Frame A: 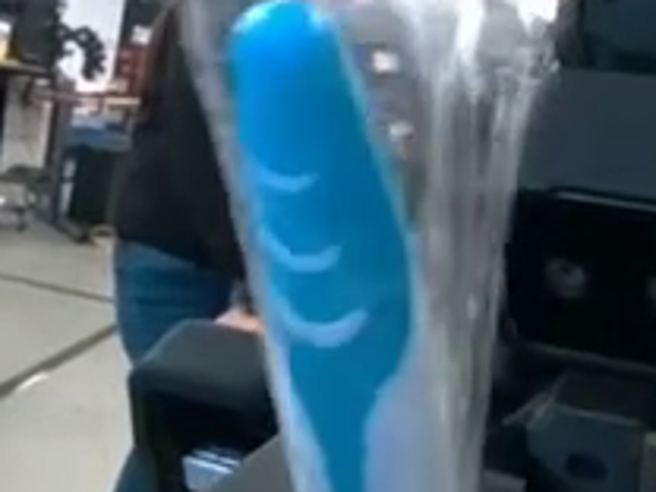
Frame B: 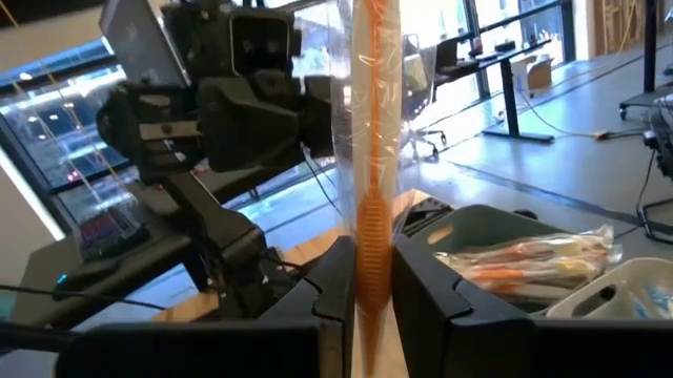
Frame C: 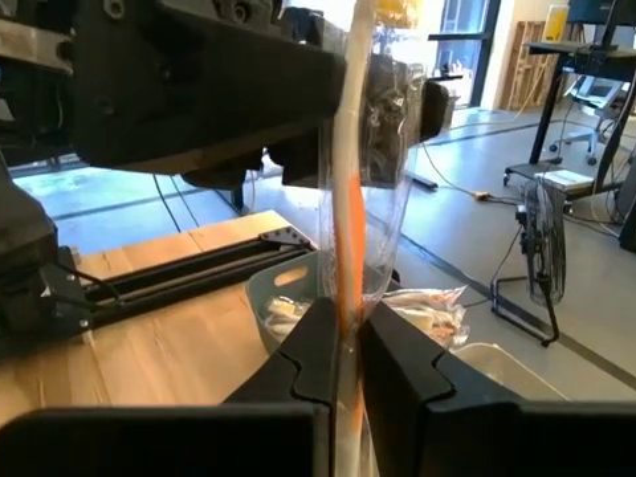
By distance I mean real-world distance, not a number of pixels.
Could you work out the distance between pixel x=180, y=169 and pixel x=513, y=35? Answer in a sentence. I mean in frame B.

The real-world distance between pixel x=180, y=169 and pixel x=513, y=35 is approximately 497 cm.

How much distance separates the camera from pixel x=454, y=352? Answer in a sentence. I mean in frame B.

From where the picture was taken, pixel x=454, y=352 is about 6 cm away.

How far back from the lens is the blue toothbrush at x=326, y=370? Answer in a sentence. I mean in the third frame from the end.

Relative to the camera, the blue toothbrush at x=326, y=370 sits at a depth of 7 cm.

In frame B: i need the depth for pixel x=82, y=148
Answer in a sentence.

The estimated depth of pixel x=82, y=148 from the camera is 300 cm.

